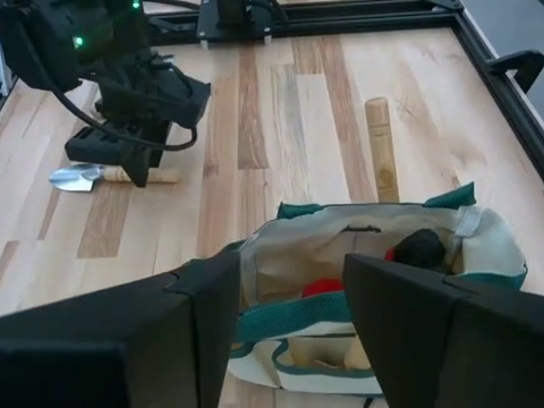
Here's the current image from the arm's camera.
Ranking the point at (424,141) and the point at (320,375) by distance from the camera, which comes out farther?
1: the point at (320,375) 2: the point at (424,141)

2

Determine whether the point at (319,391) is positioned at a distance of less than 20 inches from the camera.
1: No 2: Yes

2

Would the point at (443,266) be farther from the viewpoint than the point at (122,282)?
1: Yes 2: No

2

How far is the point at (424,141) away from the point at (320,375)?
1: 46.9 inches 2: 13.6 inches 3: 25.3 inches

2

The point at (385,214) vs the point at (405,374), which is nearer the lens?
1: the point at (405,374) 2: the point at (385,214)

1

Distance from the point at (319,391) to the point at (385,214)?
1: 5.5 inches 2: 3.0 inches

1

